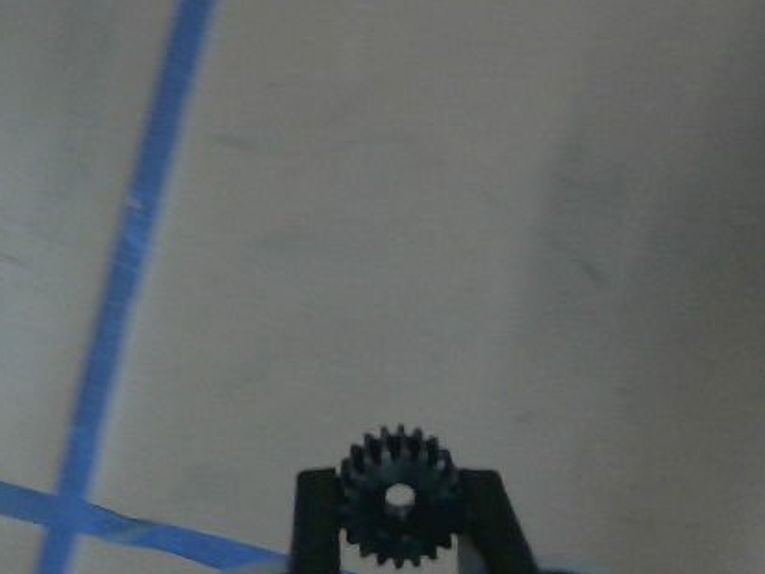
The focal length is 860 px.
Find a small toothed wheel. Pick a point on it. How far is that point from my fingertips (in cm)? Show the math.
Where the fingertips would meet: pixel (396, 524), depth ≈ 16.0 cm
Small toothed wheel: pixel (401, 511), depth ≈ 14.3 cm
Forward = object depth − fingertip depth = 14.3 − 16.0 = -1.7 cm
Right of the fingertips ≈ -0.1 cm
Down from the fingertips ≈ -0.8 cm
Straight-line distance = √(forward² + right² + down²) = √((-1.7)² + (-0.1)² + (-0.8)²) = 1.9 cm
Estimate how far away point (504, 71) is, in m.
0.245
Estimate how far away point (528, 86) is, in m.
0.246
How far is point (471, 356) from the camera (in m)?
0.255
